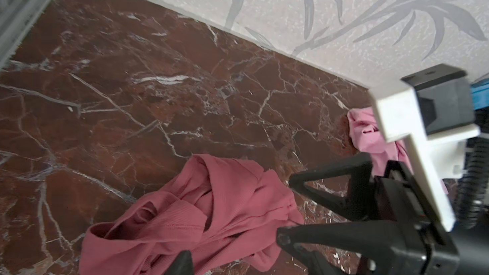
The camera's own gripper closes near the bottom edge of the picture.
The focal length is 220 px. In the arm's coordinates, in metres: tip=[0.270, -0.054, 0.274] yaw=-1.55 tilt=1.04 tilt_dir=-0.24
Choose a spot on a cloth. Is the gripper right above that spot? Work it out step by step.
Cloth: at (218, 213)
Where the gripper would land: (170, 273)
Error right in the picture ≈ 0.046 m
Error up in the picture ≈ 0.068 m
Picture right, in the arm's axes = (cos(yaw), sin(yaw)) = (cos(-1.55), sin(-1.55)) = (0.021, -1.000)
Picture up, in the arm's axes = (-sin(yaw), cos(yaw)) = (1.000, 0.021)
Move = error right × picture right + error up × picture up = 0.046 × (0.021, -1.000) + 0.068 × (1.000, 0.021) = (0.069, -0.045) m
New position = tip + move = (0.270, -0.054) + (0.069, -0.045) = (0.339, -0.099) m
Distance to move = √(0.069² + (-0.045)²) = 0.082 m
Lined up (within 0.02 m)? 0.082 ≥ 0.02, so no
